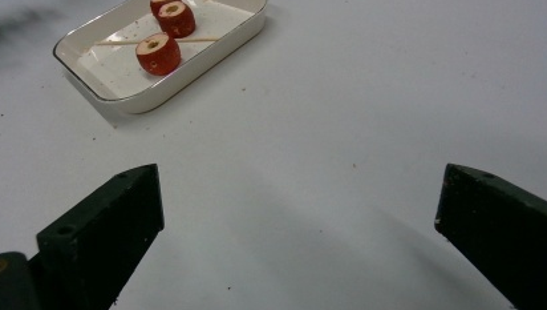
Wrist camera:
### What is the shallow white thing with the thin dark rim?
It is a shallow tray or dish.

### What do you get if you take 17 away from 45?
Taking 17 away from 45 leaves 28.

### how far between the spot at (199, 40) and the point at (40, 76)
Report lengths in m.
0.153

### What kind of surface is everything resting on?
Everything is resting on a plain, pale surface with a few small specks on it.

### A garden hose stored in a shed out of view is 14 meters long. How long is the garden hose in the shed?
The garden hose is 14 meters long.

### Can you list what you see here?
I see a white tray holding red pieces with pale centers and a thin wooden stick, plus two dark gripper jaws, on a pale surface.

